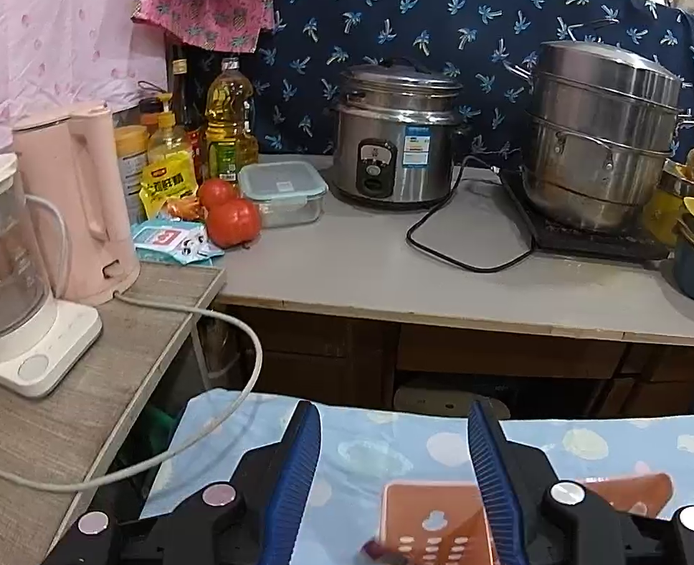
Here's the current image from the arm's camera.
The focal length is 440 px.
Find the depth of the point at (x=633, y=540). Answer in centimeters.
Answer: 5.6 cm
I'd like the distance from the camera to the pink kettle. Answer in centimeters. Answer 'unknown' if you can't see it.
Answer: 43.9 cm
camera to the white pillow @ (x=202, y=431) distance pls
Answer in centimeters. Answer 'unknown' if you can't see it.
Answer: unknown
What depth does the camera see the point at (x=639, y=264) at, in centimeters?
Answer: 69.3 cm
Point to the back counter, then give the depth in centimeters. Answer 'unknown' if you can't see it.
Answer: (x=462, y=279), 63.0 cm
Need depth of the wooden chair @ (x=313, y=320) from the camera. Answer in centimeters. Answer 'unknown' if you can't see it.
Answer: unknown
